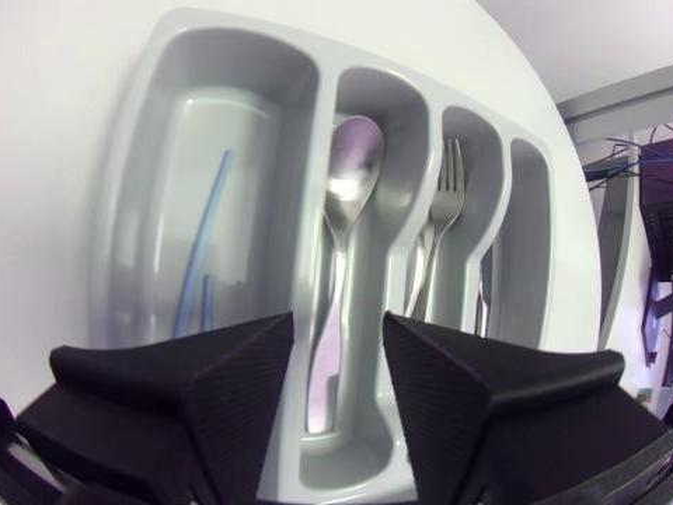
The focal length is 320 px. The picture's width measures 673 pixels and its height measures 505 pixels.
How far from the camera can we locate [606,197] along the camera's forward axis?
2.167ft

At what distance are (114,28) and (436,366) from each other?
0.852 ft

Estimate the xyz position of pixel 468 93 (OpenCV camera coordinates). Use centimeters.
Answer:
(12.5, -14.9, 25.5)

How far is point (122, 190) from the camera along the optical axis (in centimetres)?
10.2

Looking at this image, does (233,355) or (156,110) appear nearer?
(233,355)

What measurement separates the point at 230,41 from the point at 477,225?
0.186 meters

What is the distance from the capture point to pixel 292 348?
126mm

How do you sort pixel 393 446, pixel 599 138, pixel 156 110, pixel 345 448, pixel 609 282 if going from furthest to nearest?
1. pixel 609 282
2. pixel 599 138
3. pixel 345 448
4. pixel 393 446
5. pixel 156 110

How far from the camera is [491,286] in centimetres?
24.2

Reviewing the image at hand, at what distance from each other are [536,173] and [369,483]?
252 mm

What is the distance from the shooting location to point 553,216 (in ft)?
0.680

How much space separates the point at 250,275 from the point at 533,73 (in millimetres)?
429

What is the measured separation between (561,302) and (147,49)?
17.16 inches

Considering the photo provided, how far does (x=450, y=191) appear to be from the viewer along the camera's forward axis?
21.1 cm

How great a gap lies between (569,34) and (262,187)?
0.679 meters

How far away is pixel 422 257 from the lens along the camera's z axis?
20.8 cm

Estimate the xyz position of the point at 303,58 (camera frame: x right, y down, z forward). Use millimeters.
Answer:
(-16, -92, 132)

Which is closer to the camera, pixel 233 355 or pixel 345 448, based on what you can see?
pixel 233 355

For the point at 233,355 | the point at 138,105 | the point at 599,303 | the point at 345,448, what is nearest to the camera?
the point at 233,355

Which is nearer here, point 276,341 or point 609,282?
point 276,341

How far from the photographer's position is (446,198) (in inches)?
8.35

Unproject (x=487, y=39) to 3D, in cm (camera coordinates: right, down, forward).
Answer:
(17.6, -24.6, 28.1)

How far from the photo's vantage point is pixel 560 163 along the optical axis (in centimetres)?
32.4
